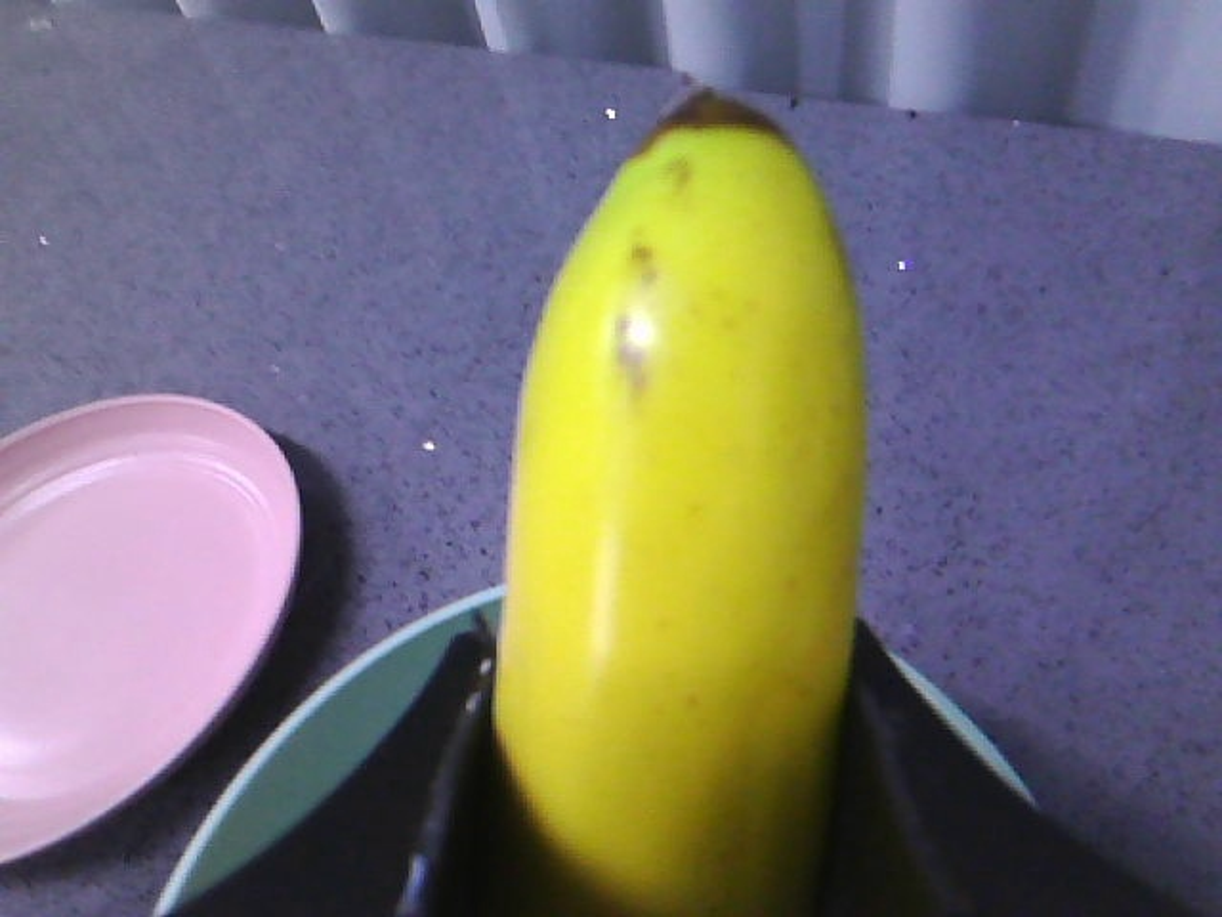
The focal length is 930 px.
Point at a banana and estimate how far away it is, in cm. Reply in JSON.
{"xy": [690, 453], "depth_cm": 7.8}
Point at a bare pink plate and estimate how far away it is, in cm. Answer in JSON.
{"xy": [149, 507], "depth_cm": 39.6}
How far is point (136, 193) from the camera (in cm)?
56.4
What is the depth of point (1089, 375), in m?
0.367
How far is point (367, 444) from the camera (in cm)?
40.6
